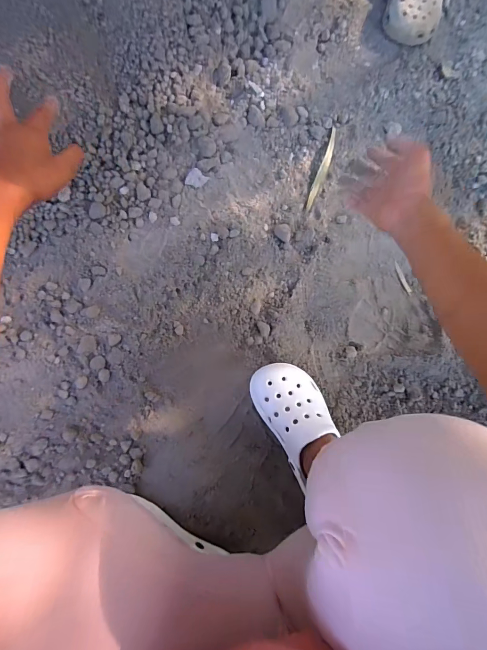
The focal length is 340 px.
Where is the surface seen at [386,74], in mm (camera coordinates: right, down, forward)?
(276, -484, 658)

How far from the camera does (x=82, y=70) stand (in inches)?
20.18

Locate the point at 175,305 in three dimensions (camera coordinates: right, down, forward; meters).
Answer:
(-0.117, -0.033, 0.586)

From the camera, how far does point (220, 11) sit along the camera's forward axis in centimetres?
58.3

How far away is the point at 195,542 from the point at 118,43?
2.571 feet

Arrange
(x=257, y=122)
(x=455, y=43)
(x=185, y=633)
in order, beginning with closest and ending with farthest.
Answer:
1. (x=185, y=633)
2. (x=257, y=122)
3. (x=455, y=43)

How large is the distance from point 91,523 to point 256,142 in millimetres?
615

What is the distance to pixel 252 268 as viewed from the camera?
602 mm

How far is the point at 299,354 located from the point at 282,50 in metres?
0.56

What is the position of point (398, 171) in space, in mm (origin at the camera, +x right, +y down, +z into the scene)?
(188, -186, 414)

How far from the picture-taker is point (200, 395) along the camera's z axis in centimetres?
58.0

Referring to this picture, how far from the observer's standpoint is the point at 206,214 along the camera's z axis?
59.4 centimetres

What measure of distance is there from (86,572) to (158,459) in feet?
1.20

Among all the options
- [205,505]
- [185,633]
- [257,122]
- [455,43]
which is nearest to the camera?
[185,633]

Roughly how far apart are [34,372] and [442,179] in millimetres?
841

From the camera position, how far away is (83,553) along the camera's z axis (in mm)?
206

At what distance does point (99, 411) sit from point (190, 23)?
2.173 ft

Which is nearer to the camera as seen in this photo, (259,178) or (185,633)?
(185,633)

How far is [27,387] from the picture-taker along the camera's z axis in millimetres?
555

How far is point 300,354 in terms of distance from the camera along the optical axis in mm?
598

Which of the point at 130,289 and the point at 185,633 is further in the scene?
the point at 130,289

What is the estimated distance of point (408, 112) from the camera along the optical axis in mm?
667
